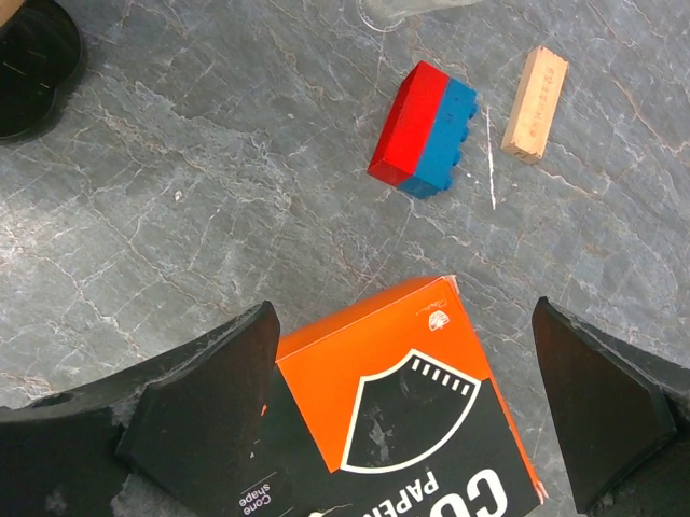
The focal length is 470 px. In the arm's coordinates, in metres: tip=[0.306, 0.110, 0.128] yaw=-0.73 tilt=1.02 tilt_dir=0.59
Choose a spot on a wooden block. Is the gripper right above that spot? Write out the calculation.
Wooden block: pixel (524, 140)
Spot straight below the gripper: (335, 307)
Offset right in the picture ≈ 0.122 m
Offset up in the picture ≈ 0.107 m
Picture right, in the arm's axes = (cos(yaw), sin(yaw)) = (cos(-0.73), sin(-0.73)) = (0.745, -0.667)
Picture up, in the arm's axes = (-sin(yaw), cos(yaw)) = (0.667, 0.745)
Move = offset right × picture right + offset up × picture up = 0.122 × (0.745, -0.667) + 0.107 × (0.667, 0.745) = (0.162, -0.002) m
New position = tip + move = (0.306, 0.110) + (0.162, -0.002) = (0.468, 0.108) m
Length of the move = √(0.162² + (-0.002)²) = 0.162 m
Lined up (within 0.02 m)? 0.162 ≥ 0.02, so no
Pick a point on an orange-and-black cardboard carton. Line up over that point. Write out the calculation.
Orange-and-black cardboard carton: pixel (390, 438)
Spot straight below the gripper: (335, 307)
Offset right in the picture ≈ 0.019 m
Offset up in the picture ≈ -0.060 m
Picture right, in the arm's axes = (cos(yaw), sin(yaw)) = (cos(-0.73), sin(-0.73)) = (0.745, -0.667)
Picture up, in the arm's axes = (-sin(yaw), cos(yaw)) = (0.667, 0.745)
Move = offset right × picture right + offset up × picture up = 0.019 × (0.745, -0.667) + (-0.060) × (0.667, 0.745) = (-0.026, -0.057) m
New position = tip + move = (0.306, 0.110) + (-0.026, -0.057) = (0.280, 0.053) m
Length of the move = √((-0.026)² + (-0.057)²) = 0.063 m
Already lined up (within 0.02 m)? 0.063 ≥ 0.02, so no
